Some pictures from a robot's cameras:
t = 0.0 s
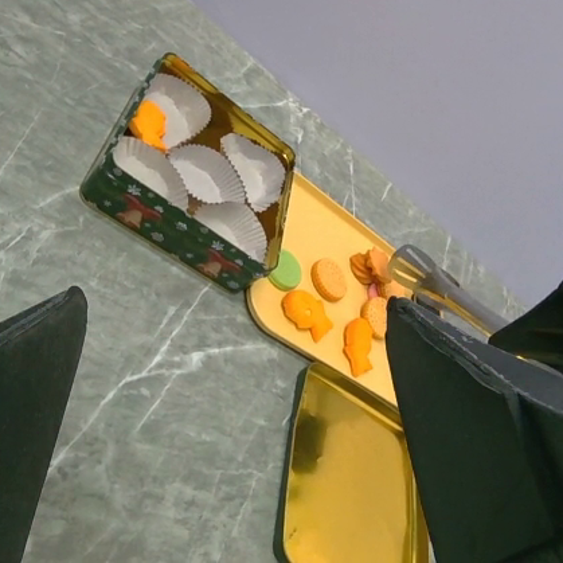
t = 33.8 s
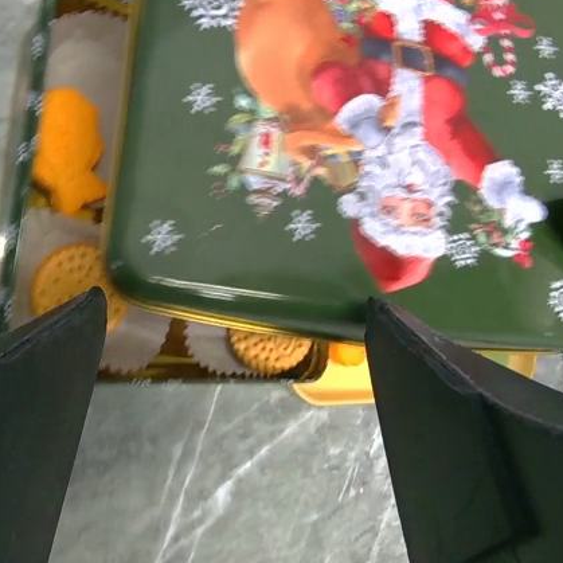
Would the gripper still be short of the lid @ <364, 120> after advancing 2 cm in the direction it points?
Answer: Yes.
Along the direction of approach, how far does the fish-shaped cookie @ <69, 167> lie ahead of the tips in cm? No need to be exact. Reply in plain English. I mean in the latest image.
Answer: Roughly 10 cm ahead of the tips.
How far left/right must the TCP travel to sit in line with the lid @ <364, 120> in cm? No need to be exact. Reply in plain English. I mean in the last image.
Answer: Should be 4 cm right.
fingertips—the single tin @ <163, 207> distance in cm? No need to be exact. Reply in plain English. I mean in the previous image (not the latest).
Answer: approx 27 cm
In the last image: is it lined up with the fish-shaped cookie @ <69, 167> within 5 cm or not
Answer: No.
